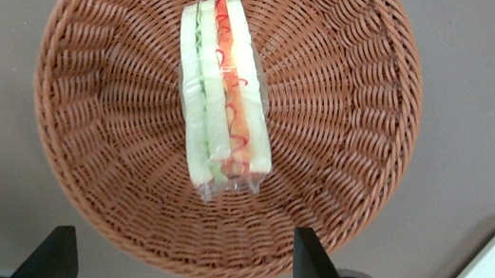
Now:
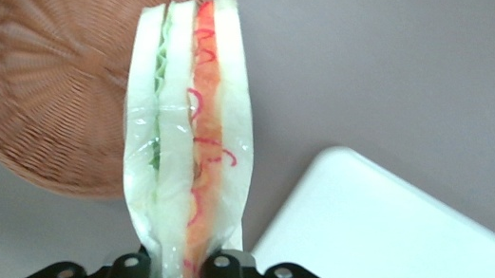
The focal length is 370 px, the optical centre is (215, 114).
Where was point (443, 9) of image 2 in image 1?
out of view
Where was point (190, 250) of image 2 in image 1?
moved
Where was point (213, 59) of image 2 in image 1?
moved
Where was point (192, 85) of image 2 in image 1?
moved
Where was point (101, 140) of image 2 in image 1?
[220, 202]
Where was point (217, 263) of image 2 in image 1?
on the gripper
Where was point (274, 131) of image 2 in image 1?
[441, 199]
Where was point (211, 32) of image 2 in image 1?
moved
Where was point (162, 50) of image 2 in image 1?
moved
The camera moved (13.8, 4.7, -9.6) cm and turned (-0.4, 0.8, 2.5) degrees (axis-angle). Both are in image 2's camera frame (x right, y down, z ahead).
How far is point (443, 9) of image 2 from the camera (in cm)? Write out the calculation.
In image 1: out of view, so can't triangulate
Depth ≈ 39.9 cm
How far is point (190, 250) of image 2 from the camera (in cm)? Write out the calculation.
In image 1: it moved, so can't triangulate
Depth ≈ 12.0 cm
